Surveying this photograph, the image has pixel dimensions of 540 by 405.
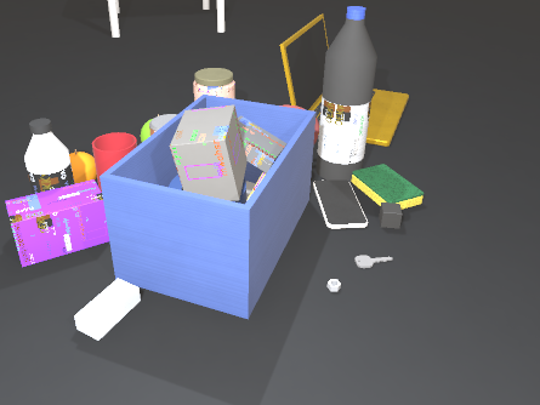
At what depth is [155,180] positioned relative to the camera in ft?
2.456

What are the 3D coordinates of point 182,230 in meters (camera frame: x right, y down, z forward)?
(-0.107, 0.035, 0.626)

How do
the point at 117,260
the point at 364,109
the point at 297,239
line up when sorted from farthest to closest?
the point at 364,109
the point at 297,239
the point at 117,260

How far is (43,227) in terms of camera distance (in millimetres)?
718

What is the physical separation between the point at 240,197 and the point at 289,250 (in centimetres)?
12.4

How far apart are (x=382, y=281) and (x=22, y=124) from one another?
876 millimetres

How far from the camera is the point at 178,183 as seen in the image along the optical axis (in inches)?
29.58

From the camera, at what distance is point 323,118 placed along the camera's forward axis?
3.003ft

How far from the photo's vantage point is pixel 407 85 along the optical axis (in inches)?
55.28

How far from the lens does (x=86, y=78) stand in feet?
4.572

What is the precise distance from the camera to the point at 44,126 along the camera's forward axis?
728 millimetres

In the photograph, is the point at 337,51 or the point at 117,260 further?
the point at 337,51

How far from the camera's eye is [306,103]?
1.178 metres

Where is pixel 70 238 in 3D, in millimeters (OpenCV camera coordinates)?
(-295, 53, 751)

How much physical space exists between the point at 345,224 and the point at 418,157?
12.30 inches

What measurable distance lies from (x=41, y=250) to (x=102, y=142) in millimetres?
241
